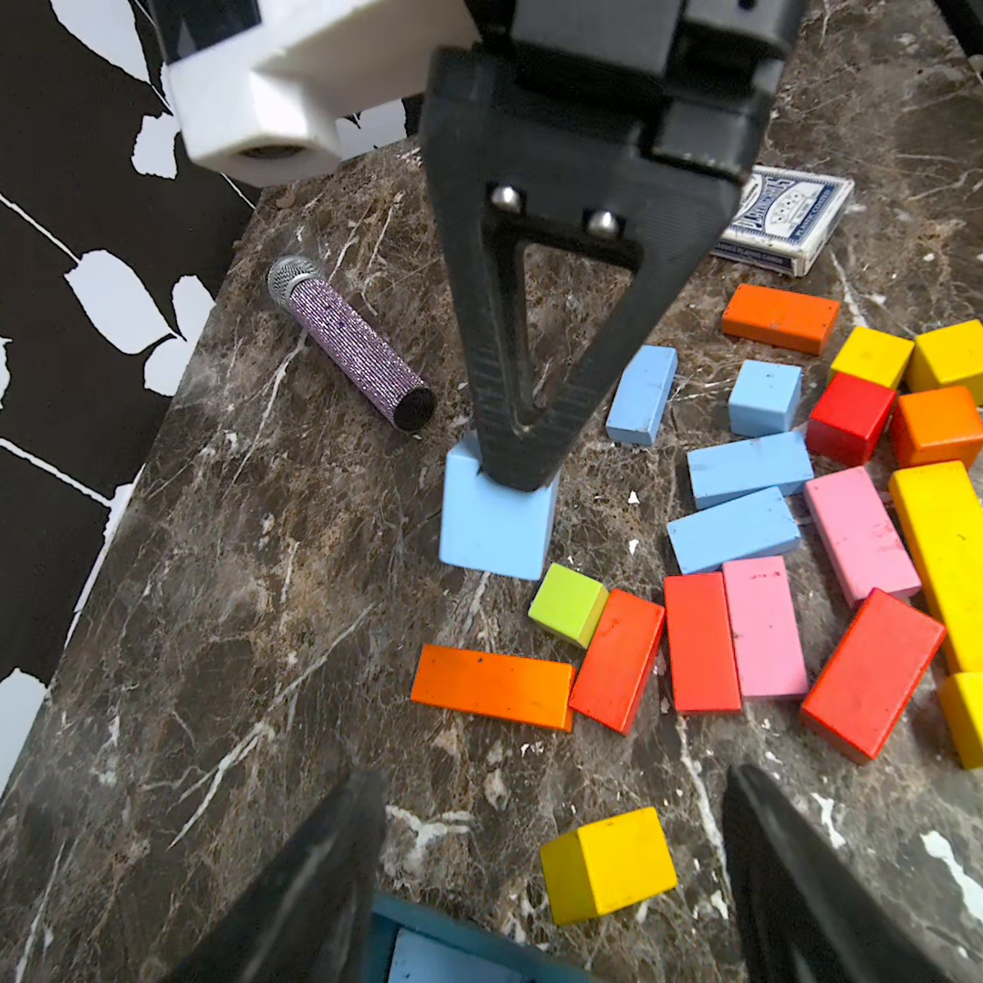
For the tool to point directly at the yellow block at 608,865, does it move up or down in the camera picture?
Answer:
Needs to go down.
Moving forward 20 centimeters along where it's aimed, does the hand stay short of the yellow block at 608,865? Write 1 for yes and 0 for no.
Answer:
0
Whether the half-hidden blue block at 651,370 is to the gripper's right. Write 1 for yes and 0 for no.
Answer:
1
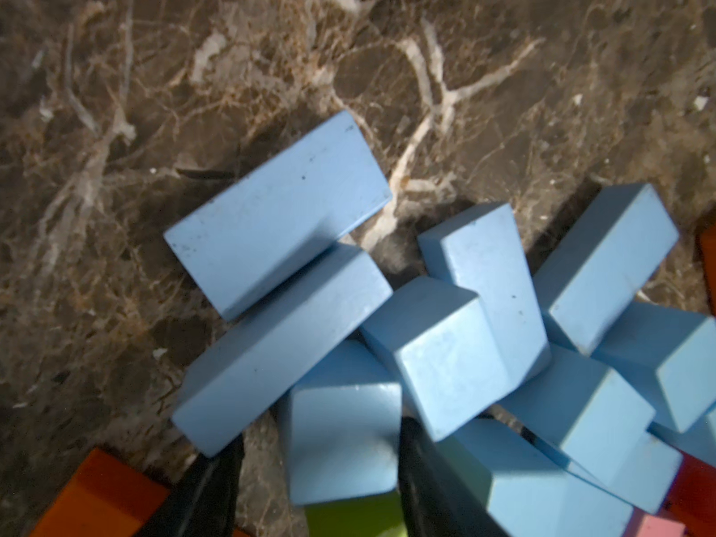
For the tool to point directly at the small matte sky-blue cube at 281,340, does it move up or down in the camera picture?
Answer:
Needs to go up.
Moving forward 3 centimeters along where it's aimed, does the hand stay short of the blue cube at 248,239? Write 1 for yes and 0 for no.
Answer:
0
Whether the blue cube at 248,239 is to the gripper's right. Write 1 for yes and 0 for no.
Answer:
0
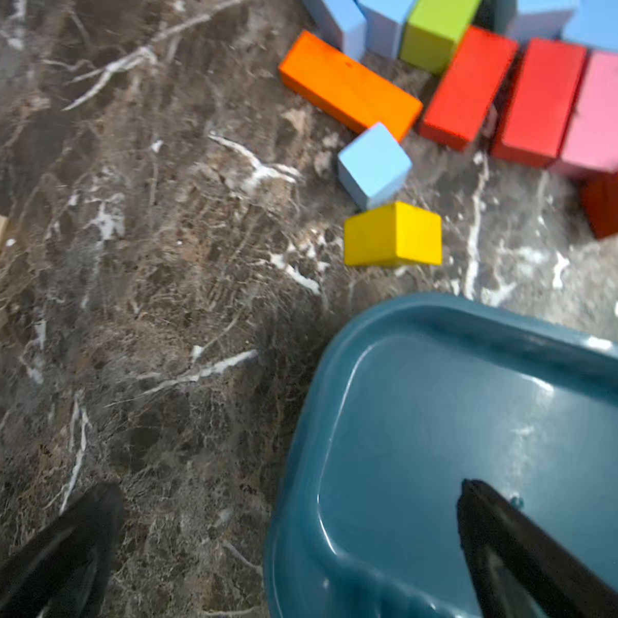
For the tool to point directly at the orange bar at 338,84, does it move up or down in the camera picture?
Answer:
Needs to go up.
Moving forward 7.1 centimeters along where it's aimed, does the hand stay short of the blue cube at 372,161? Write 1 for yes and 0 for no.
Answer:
1
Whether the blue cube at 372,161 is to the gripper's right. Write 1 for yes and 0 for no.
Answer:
1
